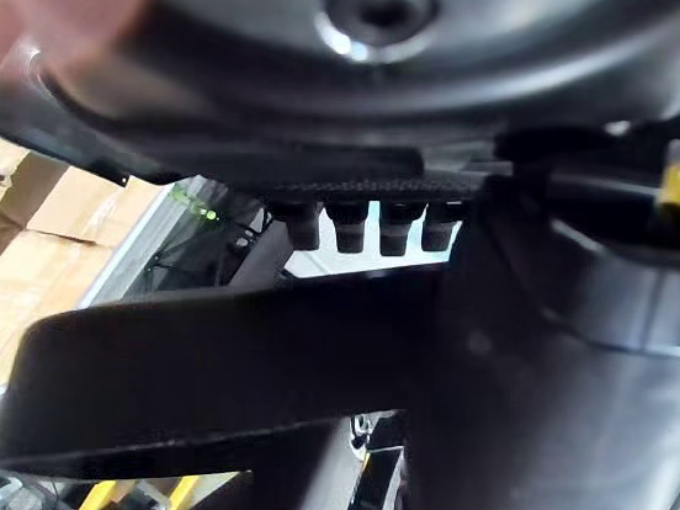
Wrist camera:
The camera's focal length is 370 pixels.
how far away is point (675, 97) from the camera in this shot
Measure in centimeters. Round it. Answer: 5 cm
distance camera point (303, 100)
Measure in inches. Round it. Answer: 2 in
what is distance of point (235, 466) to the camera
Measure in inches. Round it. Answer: 4 in
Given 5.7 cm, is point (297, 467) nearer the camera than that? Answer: no
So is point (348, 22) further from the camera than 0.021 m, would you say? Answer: yes
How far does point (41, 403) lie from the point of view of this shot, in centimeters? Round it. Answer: 9 cm
